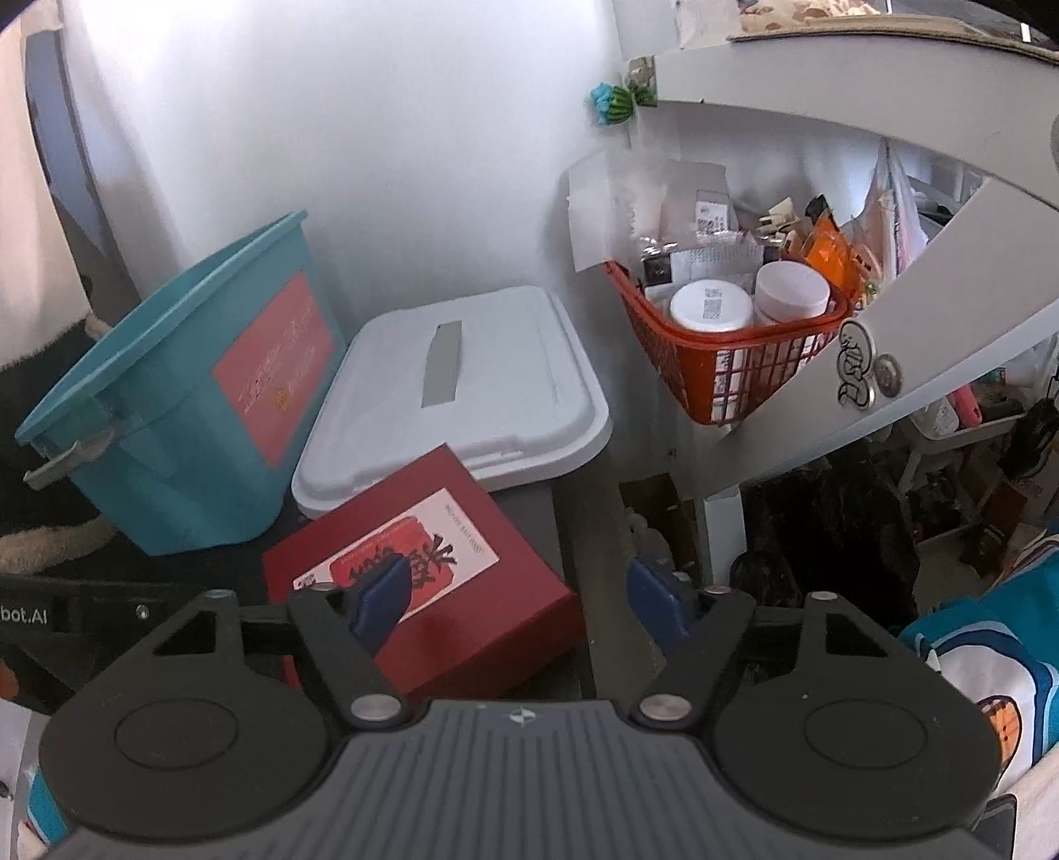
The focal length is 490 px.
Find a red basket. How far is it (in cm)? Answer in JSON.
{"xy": [719, 378], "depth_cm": 28.4}
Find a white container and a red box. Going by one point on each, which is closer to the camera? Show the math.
White container: pixel (490, 374), depth ≈ 32.2 cm
Red box: pixel (472, 637), depth ≈ 15.2 cm
Comparison: 15.2 < 32.2
Closer to the camera: red box
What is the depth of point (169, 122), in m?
0.34
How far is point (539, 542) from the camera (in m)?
0.23
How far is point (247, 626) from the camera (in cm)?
7.7
